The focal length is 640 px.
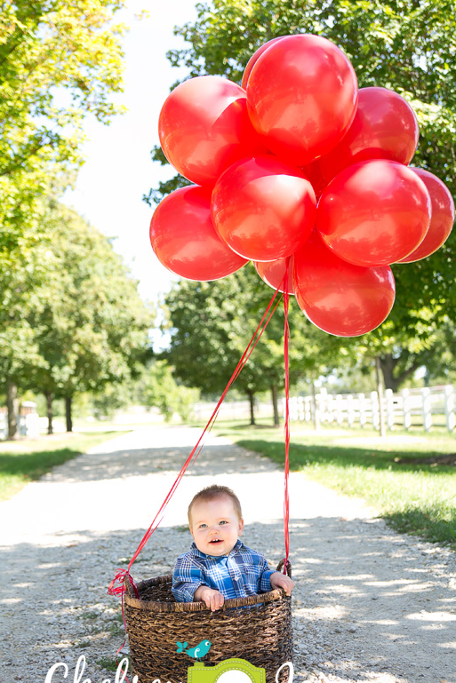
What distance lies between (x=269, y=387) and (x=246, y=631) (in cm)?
2661

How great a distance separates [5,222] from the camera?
10.9 meters

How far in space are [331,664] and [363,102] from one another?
3027 mm

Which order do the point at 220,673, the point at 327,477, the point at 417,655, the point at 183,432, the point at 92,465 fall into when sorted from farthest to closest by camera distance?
the point at 183,432 → the point at 92,465 → the point at 327,477 → the point at 417,655 → the point at 220,673

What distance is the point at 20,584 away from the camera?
210 inches

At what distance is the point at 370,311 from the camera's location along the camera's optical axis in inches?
135

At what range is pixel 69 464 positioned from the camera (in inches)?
601

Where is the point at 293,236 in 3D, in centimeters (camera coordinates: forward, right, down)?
(311, 32, -51)

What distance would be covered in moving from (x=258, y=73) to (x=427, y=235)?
1.32 meters

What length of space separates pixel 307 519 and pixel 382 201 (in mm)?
5145

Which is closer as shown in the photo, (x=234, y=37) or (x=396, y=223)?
(x=396, y=223)

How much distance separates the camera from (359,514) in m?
7.38

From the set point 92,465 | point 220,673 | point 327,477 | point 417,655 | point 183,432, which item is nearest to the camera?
point 220,673

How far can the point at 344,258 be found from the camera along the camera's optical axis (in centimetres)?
319

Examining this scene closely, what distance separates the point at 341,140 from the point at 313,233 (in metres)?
0.51

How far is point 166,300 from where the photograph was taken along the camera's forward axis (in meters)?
29.3

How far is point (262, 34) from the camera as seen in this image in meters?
10.4

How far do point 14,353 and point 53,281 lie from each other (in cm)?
334

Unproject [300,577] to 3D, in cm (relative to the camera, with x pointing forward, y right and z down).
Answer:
(513, 59, 191)

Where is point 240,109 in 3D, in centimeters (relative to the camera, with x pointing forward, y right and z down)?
(334, 6, -121)

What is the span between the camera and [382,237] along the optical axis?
2.99m

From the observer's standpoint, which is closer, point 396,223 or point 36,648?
point 396,223

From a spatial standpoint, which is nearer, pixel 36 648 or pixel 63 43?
pixel 36 648
